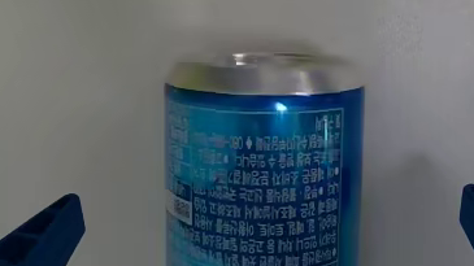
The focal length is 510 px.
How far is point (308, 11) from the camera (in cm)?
15.8
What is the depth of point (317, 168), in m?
0.12
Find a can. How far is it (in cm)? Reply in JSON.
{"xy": [262, 265], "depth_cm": 11.5}
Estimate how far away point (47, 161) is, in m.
0.17
